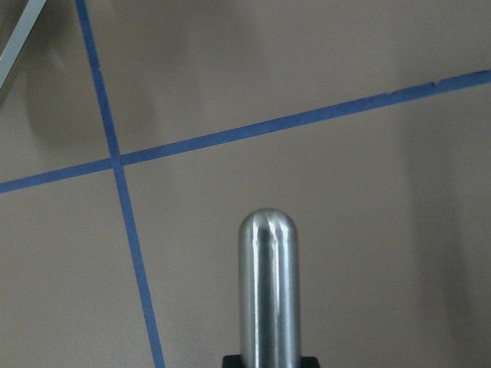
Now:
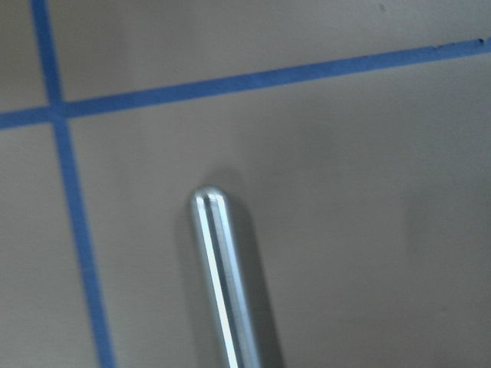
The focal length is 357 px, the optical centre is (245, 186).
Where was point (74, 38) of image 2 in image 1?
[122, 111]
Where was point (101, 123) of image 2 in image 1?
[142, 168]
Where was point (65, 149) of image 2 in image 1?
[121, 186]
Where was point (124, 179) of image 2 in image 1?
[158, 205]
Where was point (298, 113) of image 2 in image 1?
[276, 155]
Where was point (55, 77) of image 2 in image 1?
[113, 138]
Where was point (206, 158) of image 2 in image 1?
[211, 190]
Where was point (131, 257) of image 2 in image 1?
[164, 259]
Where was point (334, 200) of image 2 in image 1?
[305, 221]
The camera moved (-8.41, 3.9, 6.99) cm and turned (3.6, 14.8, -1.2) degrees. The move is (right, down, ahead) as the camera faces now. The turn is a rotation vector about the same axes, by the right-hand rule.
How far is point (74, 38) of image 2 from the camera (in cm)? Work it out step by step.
Match in image 1: (122, 111)
Lens distortion: small
Without the rotation = (122, 111) rotated by (-3.6, -14.8, 1.2) degrees = (10, 122)
Parallax in y = 122 − 38 = 84 px
Pixels from centre = 122 − 186 = -64 px
Depth = (focal length × move down − pixels from centre × move ahead) ÷ parallax = (357 × 3.9 − (-64) × 6.99) ÷ 84 = (1392.3 − (-447.36)) ÷ 84 = 1839.66 ÷ 84 = 21.9 cm
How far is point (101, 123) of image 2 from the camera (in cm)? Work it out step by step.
Match in image 1: (142, 168)
Lens distortion: small
Without the rotation = (142, 168) rotated by (-3.6, -14.8, 1.2) degrees = (32, 186)
Parallax in x = 32 − 101 = -69 px
Pixels from centre = 32 − 245 = -213 px
Depth = (focal length × move right − pixels from centre × move ahead) ÷ parallax = (357 × (-8.41) − (-213) × 6.99) ÷ (-69) = (-3002.37 − (-1488.87)) ÷ (-69) = -1513.5 ÷ (-69) = 21.9 cm
